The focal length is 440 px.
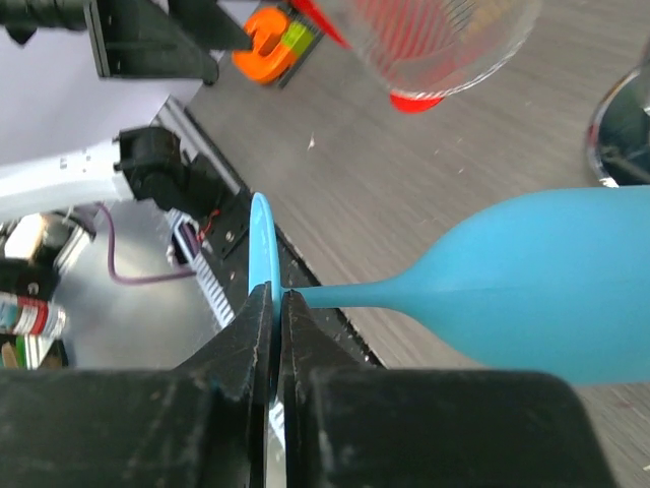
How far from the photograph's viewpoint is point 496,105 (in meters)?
0.41

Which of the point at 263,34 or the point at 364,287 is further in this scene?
the point at 263,34

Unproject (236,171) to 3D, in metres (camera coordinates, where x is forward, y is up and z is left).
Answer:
(0.616, 0.103, 0.127)

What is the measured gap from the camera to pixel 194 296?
582 mm

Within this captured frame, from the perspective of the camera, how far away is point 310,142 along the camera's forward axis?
0.54 m

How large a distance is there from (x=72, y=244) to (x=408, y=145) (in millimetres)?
745

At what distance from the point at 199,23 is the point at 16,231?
928 mm

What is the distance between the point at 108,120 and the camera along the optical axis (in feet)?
2.52

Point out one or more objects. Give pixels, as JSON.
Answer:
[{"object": "blue wine glass", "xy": [565, 295]}]

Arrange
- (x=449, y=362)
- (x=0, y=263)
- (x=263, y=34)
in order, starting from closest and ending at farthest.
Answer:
(x=449, y=362) < (x=263, y=34) < (x=0, y=263)

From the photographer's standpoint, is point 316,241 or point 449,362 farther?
point 316,241

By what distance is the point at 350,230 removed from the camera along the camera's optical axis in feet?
1.53

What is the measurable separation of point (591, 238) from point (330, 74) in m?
0.46

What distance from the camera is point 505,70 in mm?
418

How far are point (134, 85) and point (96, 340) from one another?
1.479ft

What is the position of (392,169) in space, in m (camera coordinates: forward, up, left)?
(0.459, 0.077, -0.068)

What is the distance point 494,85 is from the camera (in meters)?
0.42

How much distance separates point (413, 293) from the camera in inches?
6.37
